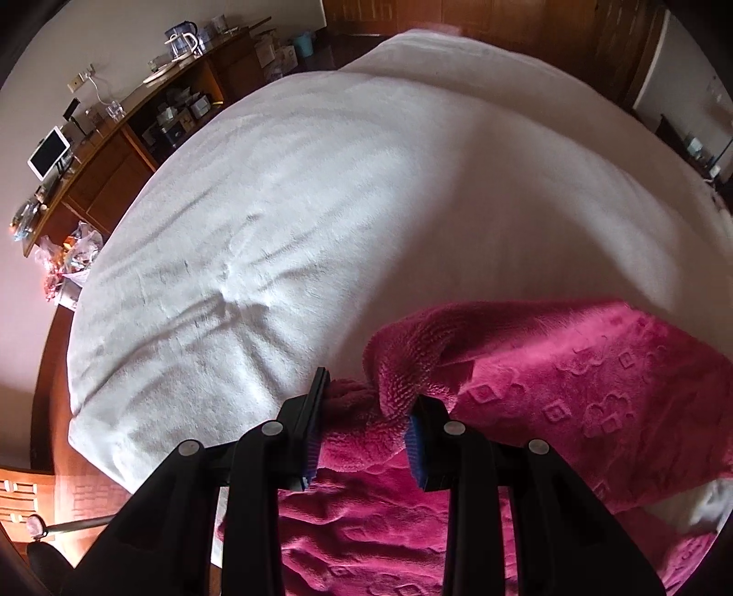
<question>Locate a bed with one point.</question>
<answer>(320, 206)</answer>
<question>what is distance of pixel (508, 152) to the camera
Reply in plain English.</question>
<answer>Maybe 27.0 cm.</answer>
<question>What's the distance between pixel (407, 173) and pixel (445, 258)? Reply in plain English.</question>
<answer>It comes to 10.3 cm.</answer>
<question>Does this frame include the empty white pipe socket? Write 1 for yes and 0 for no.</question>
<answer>0</answer>
